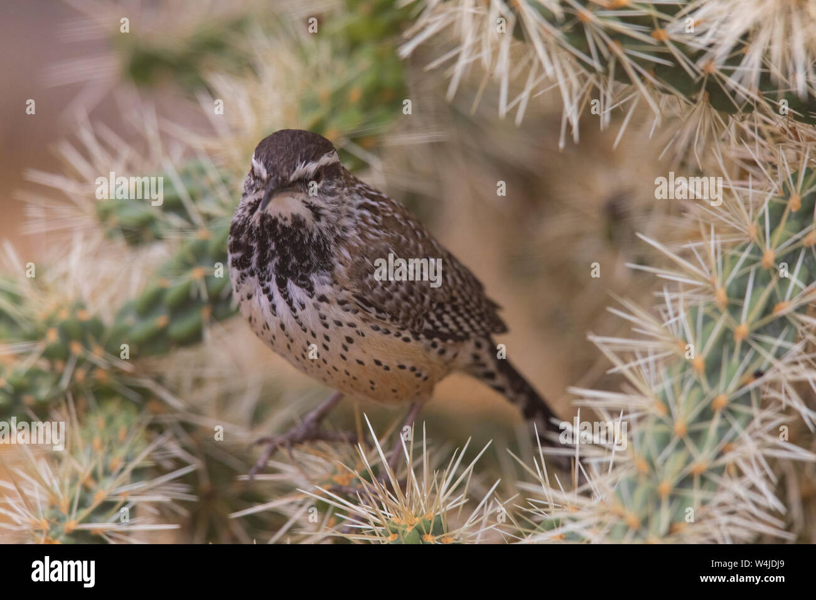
The distance from the camera to the bird is 11.2 inches.
Along the camera's viewing axis, pixel (375,356) is 11.4 inches out.
Relative to the camera, pixel (293,146) sits at a depth of 10.5 inches.
The depth of pixel (502,4) is 10.6 inches.
